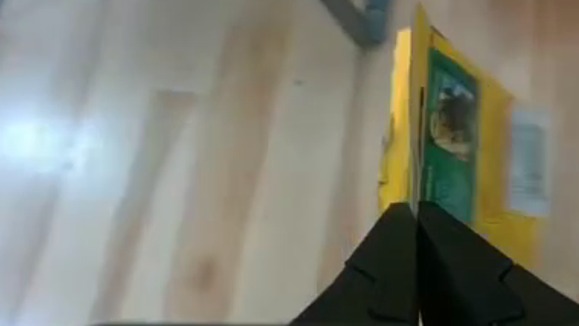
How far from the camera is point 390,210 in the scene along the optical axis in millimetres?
99

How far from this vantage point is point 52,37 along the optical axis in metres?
0.361

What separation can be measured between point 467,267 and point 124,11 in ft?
1.054

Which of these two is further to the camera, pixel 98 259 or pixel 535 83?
pixel 98 259

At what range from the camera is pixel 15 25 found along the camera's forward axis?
14.89 inches

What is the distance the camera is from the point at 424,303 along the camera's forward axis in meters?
0.088

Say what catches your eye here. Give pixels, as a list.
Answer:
- yellow crayon box (465, 153)

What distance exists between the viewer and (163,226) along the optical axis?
292 millimetres

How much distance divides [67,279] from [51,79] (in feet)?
0.435

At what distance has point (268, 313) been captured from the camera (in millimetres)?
255

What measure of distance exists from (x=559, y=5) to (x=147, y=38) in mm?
245

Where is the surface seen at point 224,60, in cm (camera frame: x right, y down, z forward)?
(-3.7, -6.1, 29.9)

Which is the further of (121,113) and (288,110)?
(121,113)

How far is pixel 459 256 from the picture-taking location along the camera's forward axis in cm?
7.6

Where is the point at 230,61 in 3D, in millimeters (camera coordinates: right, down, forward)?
(-33, -60, 297)

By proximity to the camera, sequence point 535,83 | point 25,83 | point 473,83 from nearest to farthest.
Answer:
point 473,83
point 535,83
point 25,83

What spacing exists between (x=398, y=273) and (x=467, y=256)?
1.3cm

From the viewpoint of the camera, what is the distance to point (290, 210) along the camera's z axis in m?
0.261
